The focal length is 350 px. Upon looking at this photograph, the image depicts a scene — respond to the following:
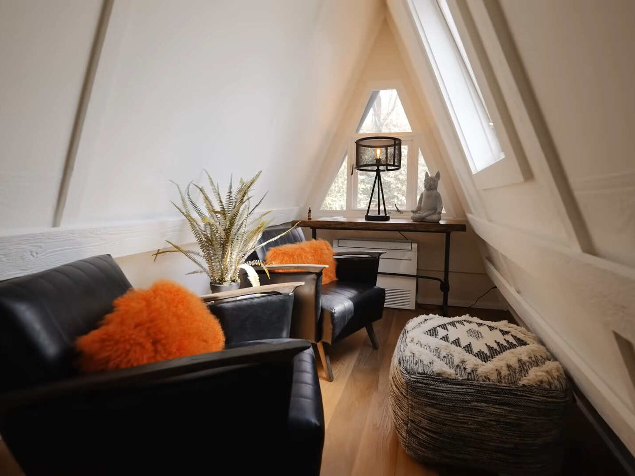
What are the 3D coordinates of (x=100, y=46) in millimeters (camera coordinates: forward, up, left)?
(1078, 568, 641)

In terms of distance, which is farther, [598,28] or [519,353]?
[519,353]

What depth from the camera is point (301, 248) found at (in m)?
2.31

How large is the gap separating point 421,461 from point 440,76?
81.7 inches

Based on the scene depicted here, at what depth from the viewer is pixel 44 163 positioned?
3.85 feet

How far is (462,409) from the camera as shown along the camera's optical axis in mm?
1247

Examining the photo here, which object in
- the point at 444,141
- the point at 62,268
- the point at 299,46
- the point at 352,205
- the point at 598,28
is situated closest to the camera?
the point at 598,28

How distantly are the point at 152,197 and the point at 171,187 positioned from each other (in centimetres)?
12

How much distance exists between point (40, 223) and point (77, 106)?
44 cm

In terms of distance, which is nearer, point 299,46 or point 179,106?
point 179,106

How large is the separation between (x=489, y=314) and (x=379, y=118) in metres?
2.15

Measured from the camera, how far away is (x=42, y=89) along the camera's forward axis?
1037 mm

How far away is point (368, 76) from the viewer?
334 cm

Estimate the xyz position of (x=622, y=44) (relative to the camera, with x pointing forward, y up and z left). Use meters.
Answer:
(0.52, 0.31, -0.49)

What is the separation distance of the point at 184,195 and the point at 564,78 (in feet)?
5.76

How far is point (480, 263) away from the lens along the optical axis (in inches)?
126

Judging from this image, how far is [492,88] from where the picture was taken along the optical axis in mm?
1066

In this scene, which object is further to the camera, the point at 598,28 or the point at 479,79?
the point at 479,79

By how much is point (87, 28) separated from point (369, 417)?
72.3 inches

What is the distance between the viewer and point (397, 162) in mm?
2952

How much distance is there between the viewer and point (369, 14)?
9.32 ft

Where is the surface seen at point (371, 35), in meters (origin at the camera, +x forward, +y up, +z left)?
(3.15, 1.86, -0.50)

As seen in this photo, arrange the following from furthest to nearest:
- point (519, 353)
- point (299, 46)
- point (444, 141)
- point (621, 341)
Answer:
point (444, 141) → point (299, 46) → point (519, 353) → point (621, 341)
